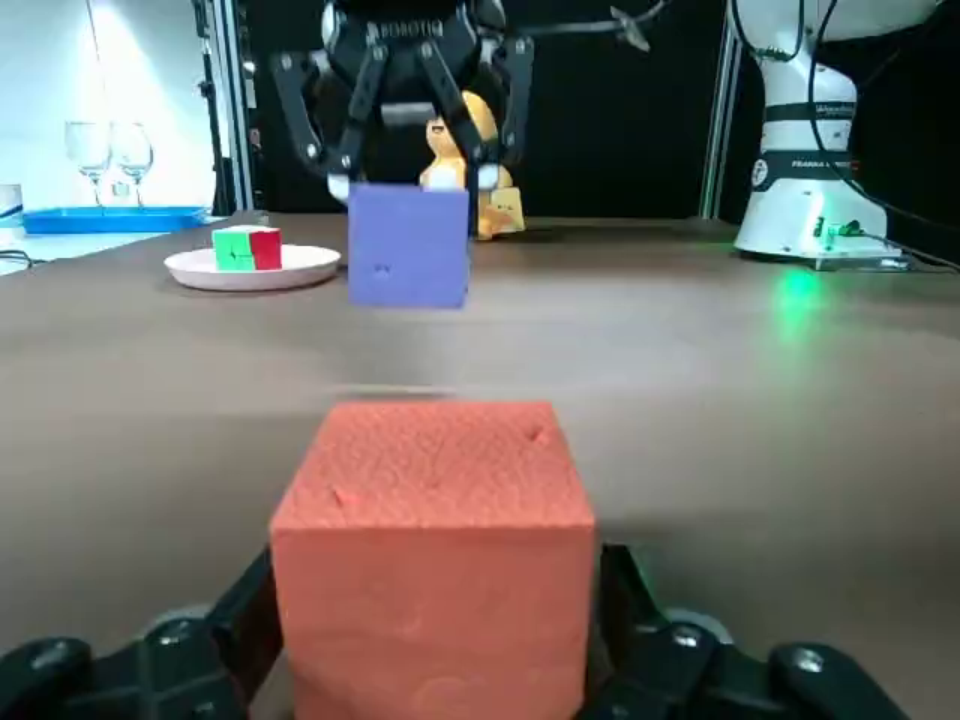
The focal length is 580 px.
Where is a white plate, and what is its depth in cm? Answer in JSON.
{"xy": [315, 266], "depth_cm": 60.8}
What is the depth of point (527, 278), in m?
0.674
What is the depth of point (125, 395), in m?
0.324
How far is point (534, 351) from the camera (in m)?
0.412
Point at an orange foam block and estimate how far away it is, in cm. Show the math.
Position in the image: (431, 528)
Edges: (273, 561), (591, 561)
Span in the image = 591 − 273 = 318 px
Real span ≈ 6.0 cm
Depth = focal length × real span ÷ span in the image = 580 × 6.0 ÷ 318 = 10.9 cm
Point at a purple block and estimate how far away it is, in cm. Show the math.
Position in the image: (408, 251)
Edges: (408, 186), (408, 306)
Span in the image = 306 − 186 = 120 px
Real span ≈ 5.4 cm
Depth = focal length × real span ÷ span in the image = 580 × 5.4 ÷ 120 = 26.1 cm
